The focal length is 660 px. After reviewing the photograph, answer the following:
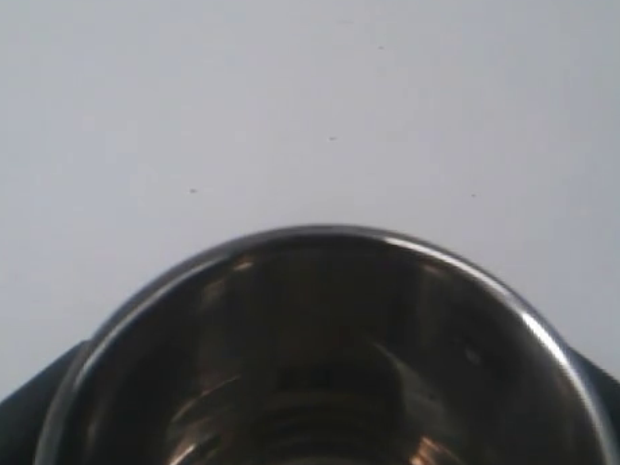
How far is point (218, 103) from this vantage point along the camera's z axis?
0.275 m

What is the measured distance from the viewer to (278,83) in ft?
0.936

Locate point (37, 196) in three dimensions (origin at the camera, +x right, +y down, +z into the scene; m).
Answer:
(-0.097, -0.013, 0.236)

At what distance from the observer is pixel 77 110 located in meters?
0.265

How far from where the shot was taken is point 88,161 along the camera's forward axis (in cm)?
24.9

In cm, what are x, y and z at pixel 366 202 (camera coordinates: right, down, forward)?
(2.1, -1.1, 24.7)

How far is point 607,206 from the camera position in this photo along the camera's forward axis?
25.9cm

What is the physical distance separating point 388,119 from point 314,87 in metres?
0.036

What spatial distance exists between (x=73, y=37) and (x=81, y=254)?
0.393ft

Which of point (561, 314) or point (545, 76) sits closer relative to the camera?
point (561, 314)

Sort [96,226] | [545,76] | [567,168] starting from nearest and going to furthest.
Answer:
[96,226]
[567,168]
[545,76]

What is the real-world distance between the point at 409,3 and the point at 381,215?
14.2 cm

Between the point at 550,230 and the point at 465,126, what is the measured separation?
5.9 cm

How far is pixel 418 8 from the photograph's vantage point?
1.082ft

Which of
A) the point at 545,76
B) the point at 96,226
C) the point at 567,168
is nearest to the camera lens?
the point at 96,226

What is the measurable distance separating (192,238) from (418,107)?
11.7 centimetres

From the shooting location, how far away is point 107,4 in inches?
12.13

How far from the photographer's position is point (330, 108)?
278mm

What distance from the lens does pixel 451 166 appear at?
0.864 feet

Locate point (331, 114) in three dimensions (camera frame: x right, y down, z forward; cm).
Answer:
(0.9, -5.0, 27.6)

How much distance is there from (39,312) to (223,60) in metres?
0.139

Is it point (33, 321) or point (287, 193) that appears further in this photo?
point (287, 193)
